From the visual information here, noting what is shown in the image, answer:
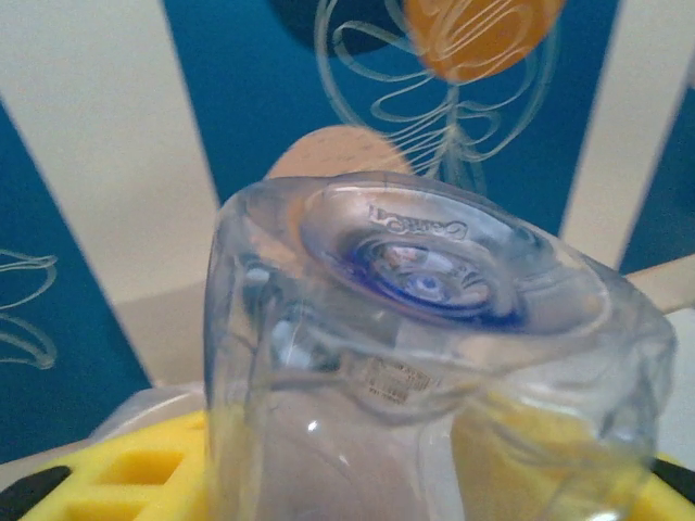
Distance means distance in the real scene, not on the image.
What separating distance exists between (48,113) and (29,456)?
1.321 feet

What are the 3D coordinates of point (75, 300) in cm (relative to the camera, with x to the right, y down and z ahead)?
(-25.7, 3.8, 39.9)

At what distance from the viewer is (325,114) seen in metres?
0.378

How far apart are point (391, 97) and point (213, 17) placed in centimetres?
16.1

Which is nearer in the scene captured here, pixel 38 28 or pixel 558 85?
pixel 38 28

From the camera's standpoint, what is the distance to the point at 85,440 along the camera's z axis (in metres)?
0.496

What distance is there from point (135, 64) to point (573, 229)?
535 mm

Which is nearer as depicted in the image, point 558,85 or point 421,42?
point 421,42

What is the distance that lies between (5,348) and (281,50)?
37.8cm

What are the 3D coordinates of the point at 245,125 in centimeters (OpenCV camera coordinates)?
(-8.7, -11.4, 36.2)

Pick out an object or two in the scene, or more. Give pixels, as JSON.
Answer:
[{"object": "clear plastic bottle", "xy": [434, 326]}]

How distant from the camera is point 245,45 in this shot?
12.97 inches

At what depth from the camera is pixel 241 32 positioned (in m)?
0.324

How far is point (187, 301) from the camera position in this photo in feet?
1.441

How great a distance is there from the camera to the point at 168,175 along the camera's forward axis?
1.196 feet

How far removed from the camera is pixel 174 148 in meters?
0.354

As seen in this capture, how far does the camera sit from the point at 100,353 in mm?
440

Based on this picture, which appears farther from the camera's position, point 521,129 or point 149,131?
point 521,129
